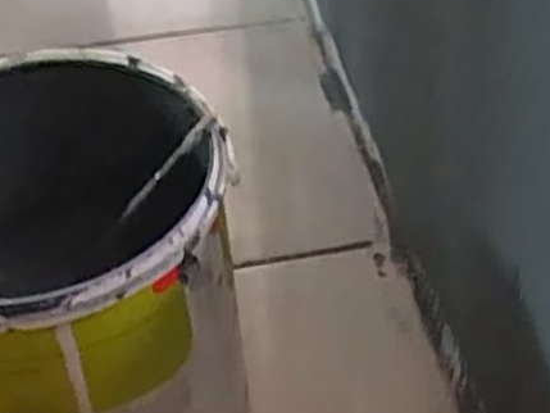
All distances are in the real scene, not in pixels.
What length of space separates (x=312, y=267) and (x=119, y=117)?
21.2cm

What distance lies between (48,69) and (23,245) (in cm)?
11.4

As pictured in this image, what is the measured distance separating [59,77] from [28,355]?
0.544 ft

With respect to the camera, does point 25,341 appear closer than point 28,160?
Yes

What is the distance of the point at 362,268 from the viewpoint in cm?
65.7

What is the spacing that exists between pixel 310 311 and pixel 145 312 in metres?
0.28

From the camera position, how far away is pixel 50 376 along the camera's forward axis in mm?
417

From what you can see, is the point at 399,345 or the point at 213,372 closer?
the point at 213,372

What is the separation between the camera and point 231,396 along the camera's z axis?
0.54m

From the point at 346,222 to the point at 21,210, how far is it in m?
0.29

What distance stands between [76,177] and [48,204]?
0.03m

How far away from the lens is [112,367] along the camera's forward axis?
428mm

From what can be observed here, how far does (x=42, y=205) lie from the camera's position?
0.55 metres

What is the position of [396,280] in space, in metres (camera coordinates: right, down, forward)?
(0.088, 0.054, 0.655)

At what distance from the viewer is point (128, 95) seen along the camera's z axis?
49.8cm

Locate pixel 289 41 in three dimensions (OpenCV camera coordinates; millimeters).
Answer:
(14, -155, 867)

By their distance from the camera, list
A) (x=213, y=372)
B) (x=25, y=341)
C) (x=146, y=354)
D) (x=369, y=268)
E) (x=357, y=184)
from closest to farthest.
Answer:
(x=25, y=341)
(x=146, y=354)
(x=213, y=372)
(x=369, y=268)
(x=357, y=184)

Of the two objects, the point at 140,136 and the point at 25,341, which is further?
the point at 140,136

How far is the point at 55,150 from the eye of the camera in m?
0.53

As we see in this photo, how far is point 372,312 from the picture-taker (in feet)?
2.22

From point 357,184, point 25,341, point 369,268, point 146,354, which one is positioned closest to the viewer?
point 25,341

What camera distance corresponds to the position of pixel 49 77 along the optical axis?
0.50 meters

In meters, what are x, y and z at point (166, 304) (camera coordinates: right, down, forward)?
(-0.050, 0.045, 0.420)
